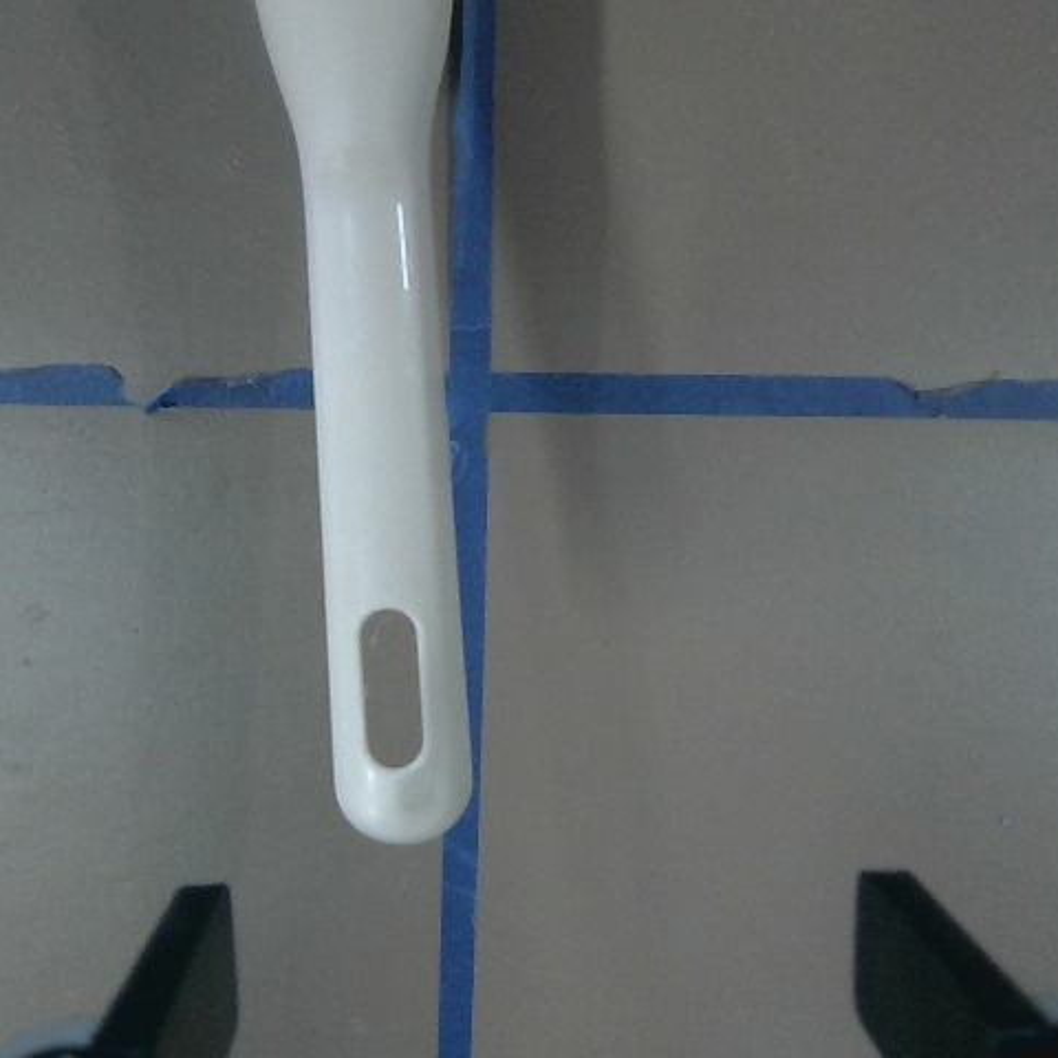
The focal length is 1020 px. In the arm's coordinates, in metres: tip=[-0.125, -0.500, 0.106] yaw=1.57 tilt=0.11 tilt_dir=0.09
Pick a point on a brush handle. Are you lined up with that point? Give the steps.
Brush handle: at (355, 60)
Where the gripper would land: (505, 666)
Offset right in the image ≈ -0.026 m
Offset up in the image ≈ 0.134 m
Image right, in the arm's axes = (cos(yaw), sin(yaw)) = (cos(1.57), sin(1.57)) = (0.001, 1.000)
Image up, in the arm's axes = (-sin(yaw), cos(yaw)) = (-1.000, 0.001)
Move = offset right * image right + offset up * image up = -0.026 * (0.001, 1.000) + 0.134 * (-1.000, 0.001) = (-0.134, -0.026) m
Goal = tip + move = (-0.125, -0.500) + (-0.134, -0.026) = (-0.259, -0.526) m
Distance to move = sqrt((-0.134)^2 + (-0.026)^2) = 0.136 m
Lined up (within 0.02 m)? 0.136 >= 0.02, so no
